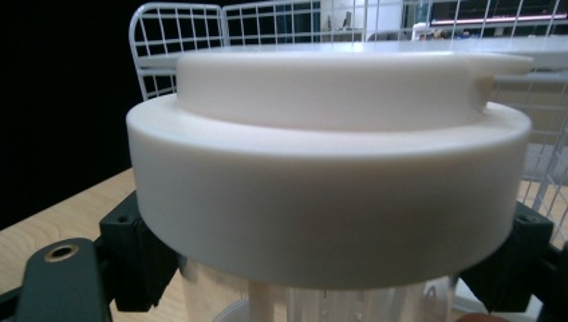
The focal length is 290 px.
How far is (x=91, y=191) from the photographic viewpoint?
0.473m

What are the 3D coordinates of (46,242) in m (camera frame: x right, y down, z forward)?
(-0.296, 0.102, 0.360)

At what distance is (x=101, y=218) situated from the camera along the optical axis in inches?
15.77

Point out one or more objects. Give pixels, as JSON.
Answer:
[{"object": "lid", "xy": [328, 201]}]

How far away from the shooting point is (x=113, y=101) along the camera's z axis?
106.0 centimetres

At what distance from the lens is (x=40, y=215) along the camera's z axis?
16.41 inches

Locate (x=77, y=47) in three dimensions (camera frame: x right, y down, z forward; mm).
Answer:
(-659, -360, 922)

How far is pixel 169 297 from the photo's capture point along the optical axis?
270mm

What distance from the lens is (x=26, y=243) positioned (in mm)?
362

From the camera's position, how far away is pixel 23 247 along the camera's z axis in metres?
0.355

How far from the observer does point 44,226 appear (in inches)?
15.47
